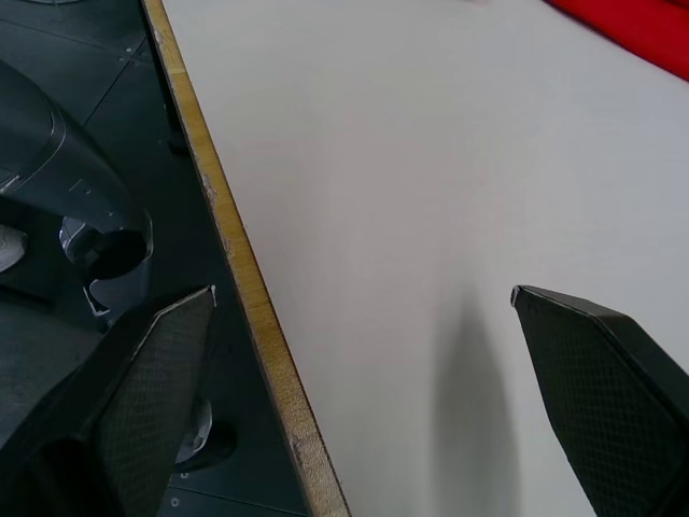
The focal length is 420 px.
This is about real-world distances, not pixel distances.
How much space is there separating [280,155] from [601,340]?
0.344 ft

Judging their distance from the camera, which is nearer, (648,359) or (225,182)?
(648,359)

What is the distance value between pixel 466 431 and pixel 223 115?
12.3 cm

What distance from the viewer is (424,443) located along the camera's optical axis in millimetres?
98

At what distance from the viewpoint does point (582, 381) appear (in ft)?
0.240

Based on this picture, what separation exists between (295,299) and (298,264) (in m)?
0.011

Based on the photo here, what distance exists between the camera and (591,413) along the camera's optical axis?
71 mm

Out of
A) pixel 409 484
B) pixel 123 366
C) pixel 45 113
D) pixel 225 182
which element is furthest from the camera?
pixel 45 113

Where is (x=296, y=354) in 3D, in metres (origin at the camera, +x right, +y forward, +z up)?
(-0.012, 0.105, -0.025)

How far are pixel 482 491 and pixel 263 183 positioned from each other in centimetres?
10.2

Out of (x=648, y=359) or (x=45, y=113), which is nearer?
(x=648, y=359)

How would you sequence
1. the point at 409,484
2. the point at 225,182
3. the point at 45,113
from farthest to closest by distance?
the point at 45,113 > the point at 225,182 > the point at 409,484

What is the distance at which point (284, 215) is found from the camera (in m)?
0.127

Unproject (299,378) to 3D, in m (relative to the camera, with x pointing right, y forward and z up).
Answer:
(-0.011, 0.103, -0.030)

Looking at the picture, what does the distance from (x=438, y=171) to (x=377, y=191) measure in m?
0.023

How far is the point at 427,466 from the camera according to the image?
96mm

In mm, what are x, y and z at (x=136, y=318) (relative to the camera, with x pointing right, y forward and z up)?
(-37, 75, -11)

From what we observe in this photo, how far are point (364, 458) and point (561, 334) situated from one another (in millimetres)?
50

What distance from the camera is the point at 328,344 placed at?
107 mm

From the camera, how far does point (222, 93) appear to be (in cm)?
15.0

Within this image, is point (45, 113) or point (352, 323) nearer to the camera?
point (352, 323)

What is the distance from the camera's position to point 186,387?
0.082 m

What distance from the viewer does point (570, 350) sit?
77 mm
